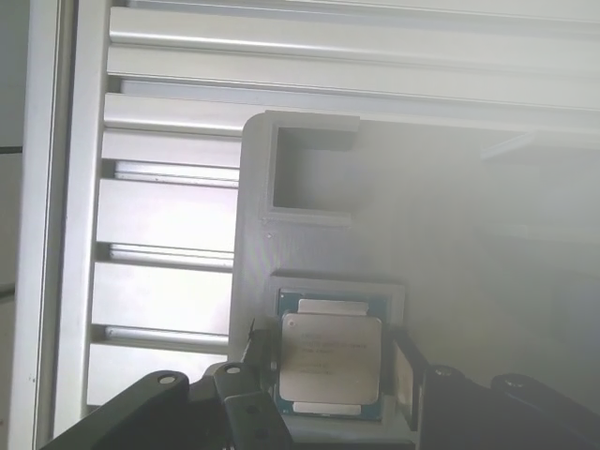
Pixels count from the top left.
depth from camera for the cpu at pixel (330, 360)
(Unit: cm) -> 15.6
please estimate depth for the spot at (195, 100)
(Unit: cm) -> 17.2
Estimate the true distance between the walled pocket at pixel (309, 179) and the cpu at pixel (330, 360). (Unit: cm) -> 7.9
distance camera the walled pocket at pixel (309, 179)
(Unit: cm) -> 16.6
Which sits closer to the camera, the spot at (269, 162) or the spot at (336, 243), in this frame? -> spot at (269, 162)
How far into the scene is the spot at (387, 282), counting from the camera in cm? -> 16.7
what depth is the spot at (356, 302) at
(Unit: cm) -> 16.0
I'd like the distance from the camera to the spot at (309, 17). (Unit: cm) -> 17.2
